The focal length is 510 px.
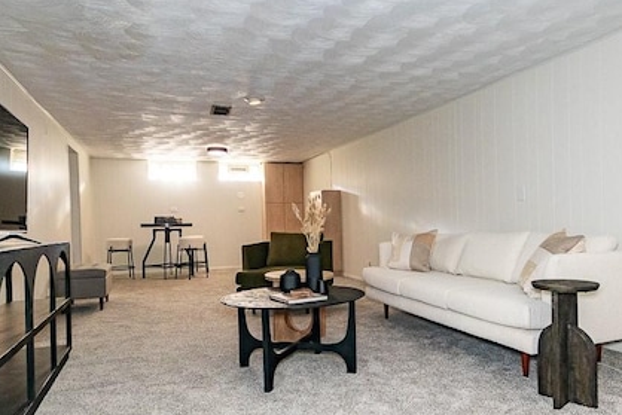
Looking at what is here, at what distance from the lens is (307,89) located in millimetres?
4990

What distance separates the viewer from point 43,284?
19.8 ft

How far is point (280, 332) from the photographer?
3884mm

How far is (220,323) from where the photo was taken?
509 centimetres

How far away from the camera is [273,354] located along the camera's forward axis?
3.16m

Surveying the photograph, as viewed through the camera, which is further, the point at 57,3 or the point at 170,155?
the point at 170,155

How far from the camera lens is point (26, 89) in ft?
16.7

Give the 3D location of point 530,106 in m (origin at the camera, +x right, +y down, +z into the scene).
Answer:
(1.91, -0.88, 4.28)

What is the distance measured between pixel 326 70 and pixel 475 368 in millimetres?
2630

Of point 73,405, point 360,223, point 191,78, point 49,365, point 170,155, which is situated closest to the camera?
point 73,405

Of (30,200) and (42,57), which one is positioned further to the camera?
(30,200)

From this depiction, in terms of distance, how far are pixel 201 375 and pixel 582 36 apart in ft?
11.5

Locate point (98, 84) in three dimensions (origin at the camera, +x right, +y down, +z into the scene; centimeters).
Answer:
(-187, -110, 484)

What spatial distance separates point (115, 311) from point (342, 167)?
422 centimetres

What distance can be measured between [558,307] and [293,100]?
3.56 meters

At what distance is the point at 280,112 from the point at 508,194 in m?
2.73

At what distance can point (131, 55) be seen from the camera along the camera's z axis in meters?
4.00

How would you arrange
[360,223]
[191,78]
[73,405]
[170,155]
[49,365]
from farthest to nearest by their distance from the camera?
[170,155], [360,223], [191,78], [49,365], [73,405]

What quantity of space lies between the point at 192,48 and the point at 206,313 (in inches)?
117

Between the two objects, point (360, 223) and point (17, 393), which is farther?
point (360, 223)

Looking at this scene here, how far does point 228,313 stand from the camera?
5578 millimetres

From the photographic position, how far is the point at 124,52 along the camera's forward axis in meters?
3.93

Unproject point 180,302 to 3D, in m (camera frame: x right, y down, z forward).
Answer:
(-1.57, 1.17, 6.53)
